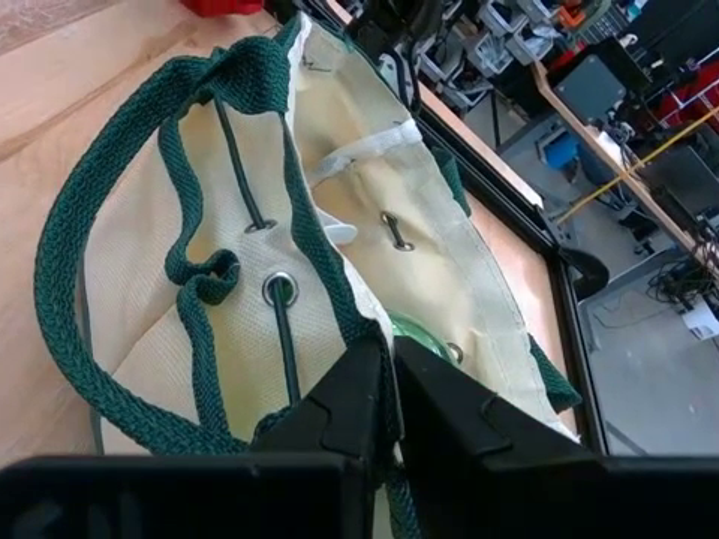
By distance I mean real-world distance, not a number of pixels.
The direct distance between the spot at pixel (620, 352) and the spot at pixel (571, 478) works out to 12 ft.
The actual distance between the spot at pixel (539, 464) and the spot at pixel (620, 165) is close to 8 ft.
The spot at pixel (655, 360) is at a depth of 12 ft.
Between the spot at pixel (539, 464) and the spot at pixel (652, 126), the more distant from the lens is the spot at pixel (652, 126).
